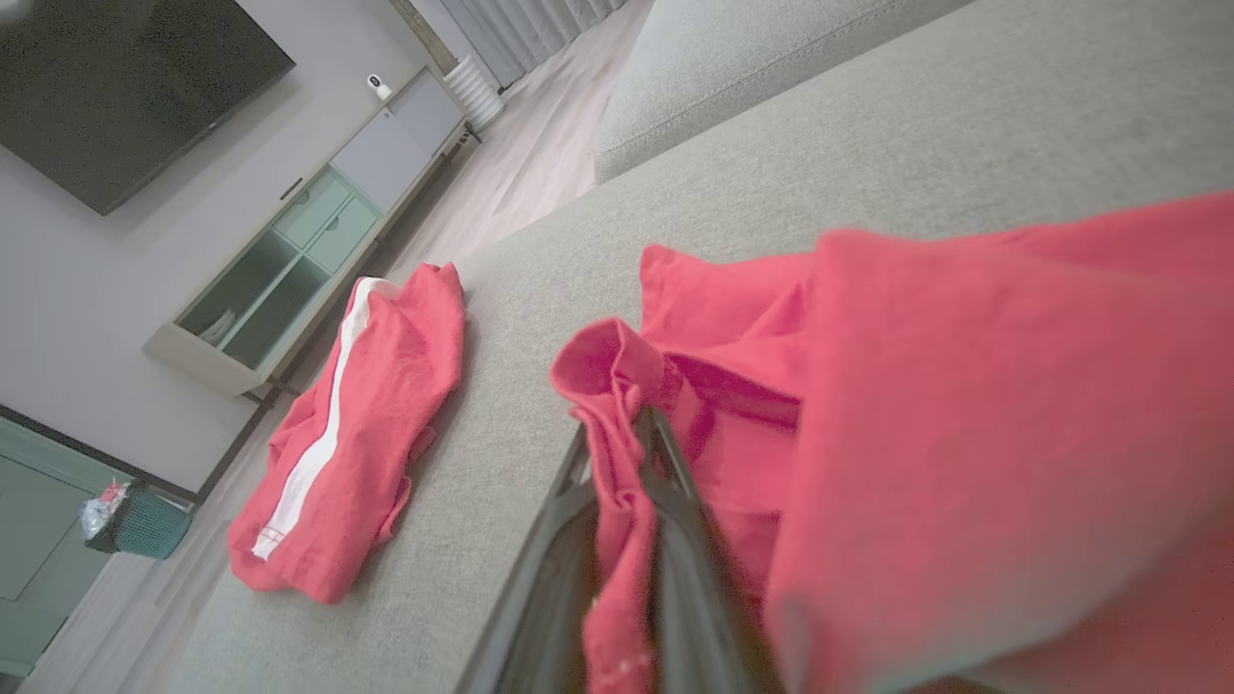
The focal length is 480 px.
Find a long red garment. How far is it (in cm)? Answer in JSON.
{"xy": [332, 494], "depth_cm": 24.8}
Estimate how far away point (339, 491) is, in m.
0.24
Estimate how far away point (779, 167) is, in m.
0.23
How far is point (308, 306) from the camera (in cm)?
201.4
